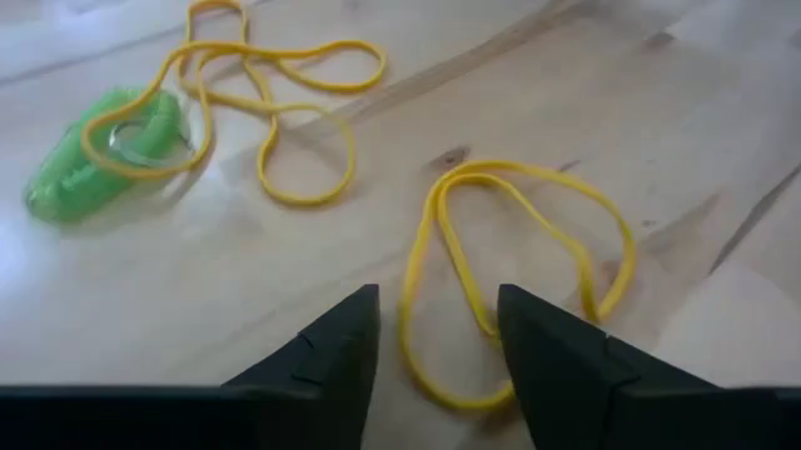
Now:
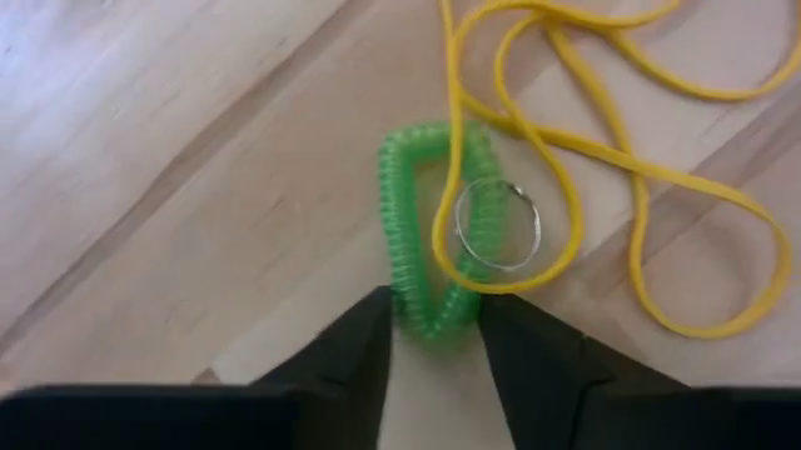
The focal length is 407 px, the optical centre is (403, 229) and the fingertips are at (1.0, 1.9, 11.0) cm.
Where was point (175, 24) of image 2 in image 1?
out of view
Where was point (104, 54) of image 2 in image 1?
out of view
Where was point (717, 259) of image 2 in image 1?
[323, 162]
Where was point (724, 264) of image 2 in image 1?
[326, 165]
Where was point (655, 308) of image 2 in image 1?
[266, 181]
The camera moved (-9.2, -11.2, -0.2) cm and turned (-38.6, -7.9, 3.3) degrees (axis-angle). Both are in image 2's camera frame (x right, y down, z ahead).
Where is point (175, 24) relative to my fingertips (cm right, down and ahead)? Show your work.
Match in image 1: out of view, so can't triangulate
Estimated depth: about 11.0 cm
Right of the camera: about -6.3 cm
Down from the camera: about -5.6 cm
From the fingertips = (right, down, depth) - fingertips = (-6.3, -5.6, 11.0) - (1.0, 1.9, 11.0) = (-7.3, -7.5, 0.0) cm
Between the fingers? no
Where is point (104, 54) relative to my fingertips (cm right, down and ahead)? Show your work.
Match in image 1: out of view, so can't triangulate
Estimated depth: about 11.2 cm
Right of the camera: about -8.4 cm
Down from the camera: about -4.9 cm
From the fingertips = (right, down, depth) - fingertips = (-8.4, -4.9, 11.2) - (1.0, 1.9, 11.0) = (-9.4, -6.8, 0.2) cm
Between the fingers? no
